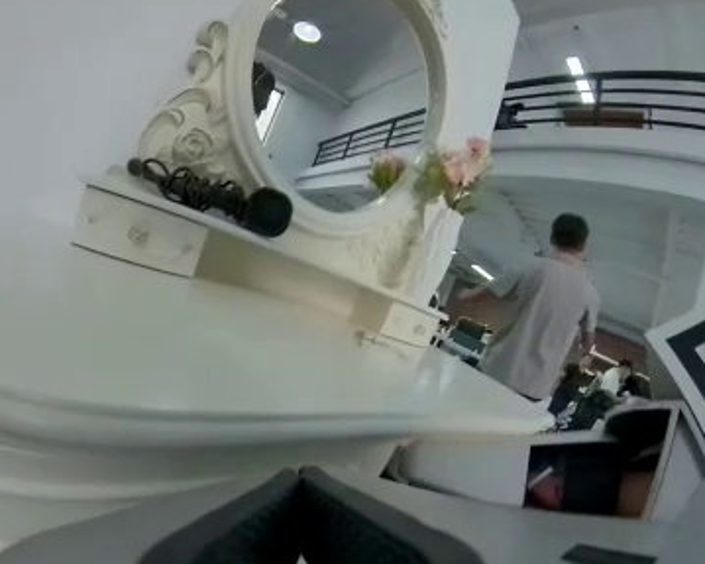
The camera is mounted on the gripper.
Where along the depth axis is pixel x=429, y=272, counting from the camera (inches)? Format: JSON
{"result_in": 24.7}
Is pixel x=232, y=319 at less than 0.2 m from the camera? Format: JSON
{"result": false}
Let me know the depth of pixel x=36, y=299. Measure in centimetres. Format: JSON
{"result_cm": 12.7}
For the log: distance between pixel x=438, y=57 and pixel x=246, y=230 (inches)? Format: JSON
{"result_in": 25.7}
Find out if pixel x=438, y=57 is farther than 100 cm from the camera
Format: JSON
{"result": false}
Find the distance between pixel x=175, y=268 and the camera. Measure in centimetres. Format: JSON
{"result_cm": 34.4}
